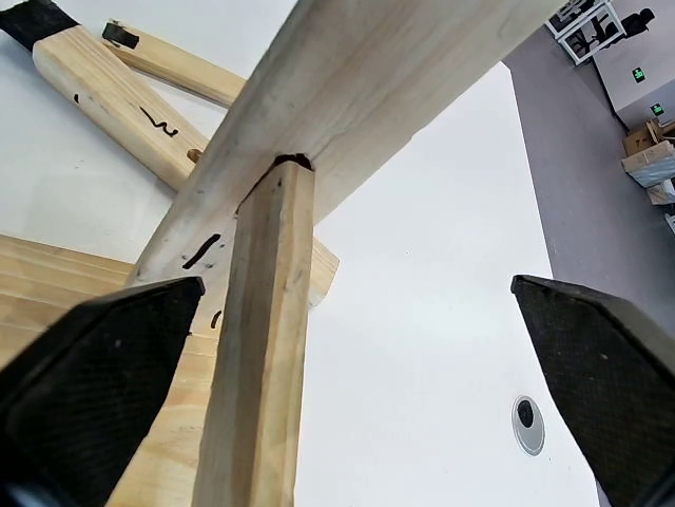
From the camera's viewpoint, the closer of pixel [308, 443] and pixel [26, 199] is pixel [26, 199].
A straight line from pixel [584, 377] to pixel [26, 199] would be 10.2 inches long.
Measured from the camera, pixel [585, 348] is 2.7 inches away.
